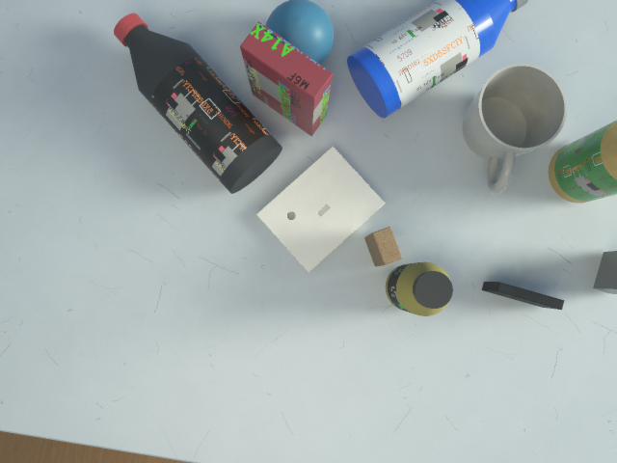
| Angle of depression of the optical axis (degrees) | 86° |
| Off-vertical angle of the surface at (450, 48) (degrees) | 58° |
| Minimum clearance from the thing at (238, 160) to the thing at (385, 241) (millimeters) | 116 mm |
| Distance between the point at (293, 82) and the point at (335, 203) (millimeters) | 147 mm |
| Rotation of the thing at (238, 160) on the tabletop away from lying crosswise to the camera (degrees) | 48° |
